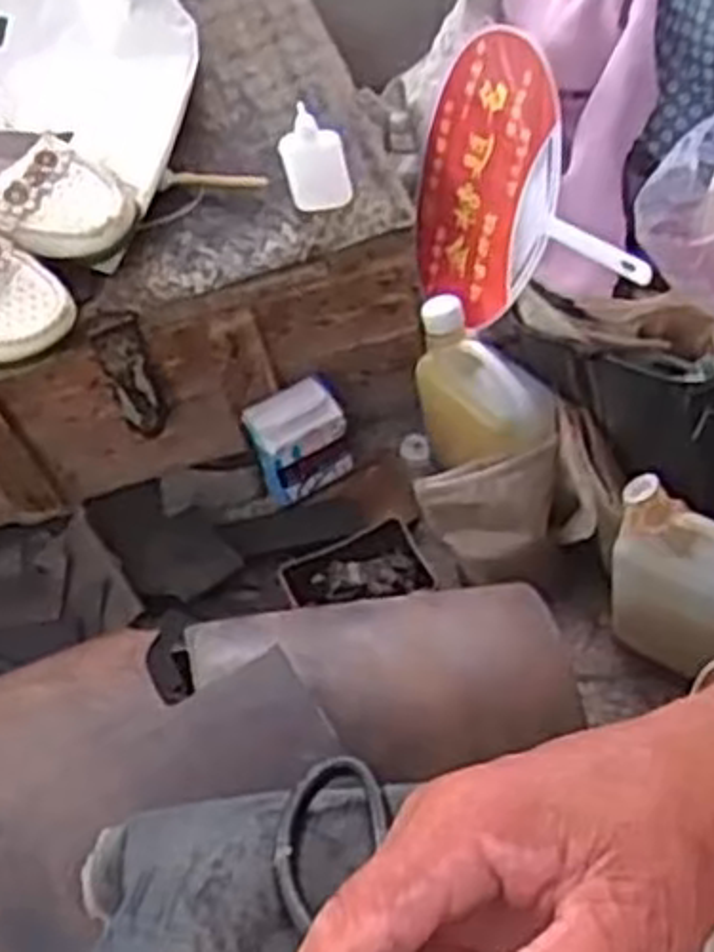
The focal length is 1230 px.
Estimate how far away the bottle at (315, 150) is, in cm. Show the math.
Endpoints: (299, 102), (326, 211)
Actual size ≈ 8.0 cm
Apparent size = sqrt((326 - 299)^2 + (211 - 102)^2) = 112 px
Distance from the camera = focal length * actual size / apparent size = 1230 * 8.0 / 112 = 87.9 cm
